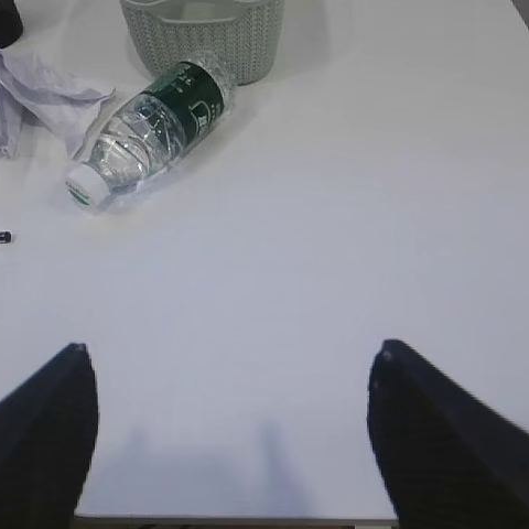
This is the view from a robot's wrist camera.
In this image, the basket at pixel 240,30 sits on the gripper's right.
For alignment with the bottle, the direction of travel is left.
In the gripper's forward direction, the gap from the tips to the basket at pixel 240,30 measures 0.41 metres.
